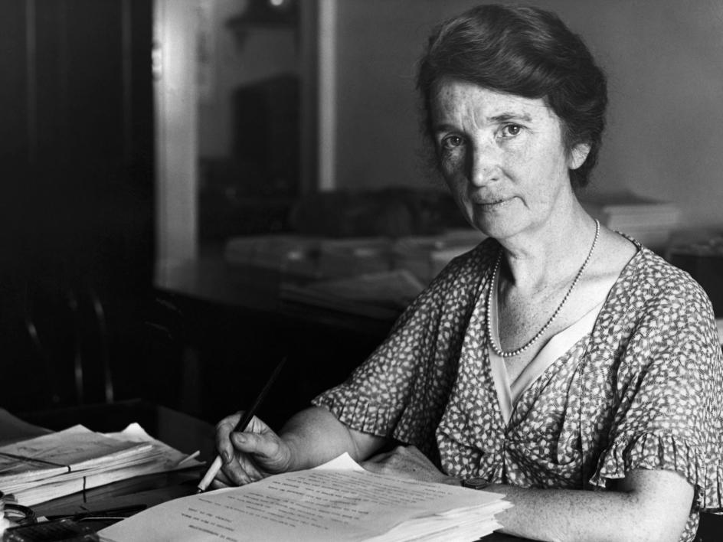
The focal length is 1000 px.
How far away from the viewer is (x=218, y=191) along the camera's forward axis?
11.1 ft

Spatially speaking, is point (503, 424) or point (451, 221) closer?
point (503, 424)

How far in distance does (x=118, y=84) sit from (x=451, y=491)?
2.81 m

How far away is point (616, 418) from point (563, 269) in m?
0.25

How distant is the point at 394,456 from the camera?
1.35 meters

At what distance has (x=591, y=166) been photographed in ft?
4.78

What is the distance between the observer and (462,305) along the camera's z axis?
5.08 ft

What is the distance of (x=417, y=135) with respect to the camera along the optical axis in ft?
8.42

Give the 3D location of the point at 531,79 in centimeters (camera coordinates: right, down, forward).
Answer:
(22, -25, 131)

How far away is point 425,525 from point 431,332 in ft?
1.98

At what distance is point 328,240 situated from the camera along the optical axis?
2.86 meters

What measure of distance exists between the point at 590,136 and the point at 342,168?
5.35 feet

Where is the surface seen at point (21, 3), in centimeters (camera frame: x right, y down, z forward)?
(-121, -95, 354)

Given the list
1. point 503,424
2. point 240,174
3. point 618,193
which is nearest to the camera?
point 503,424

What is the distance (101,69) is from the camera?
3582 millimetres

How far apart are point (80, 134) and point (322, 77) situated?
108 cm

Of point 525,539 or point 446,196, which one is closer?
point 525,539

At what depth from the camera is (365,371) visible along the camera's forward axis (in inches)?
62.4

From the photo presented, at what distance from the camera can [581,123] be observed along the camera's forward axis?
4.51 feet

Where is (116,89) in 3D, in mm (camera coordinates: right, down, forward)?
(-877, -652, 3578)

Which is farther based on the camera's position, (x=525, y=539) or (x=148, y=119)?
(x=148, y=119)

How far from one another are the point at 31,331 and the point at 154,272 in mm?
457

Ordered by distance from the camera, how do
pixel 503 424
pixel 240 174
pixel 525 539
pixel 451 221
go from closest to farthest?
pixel 525 539 → pixel 503 424 → pixel 451 221 → pixel 240 174
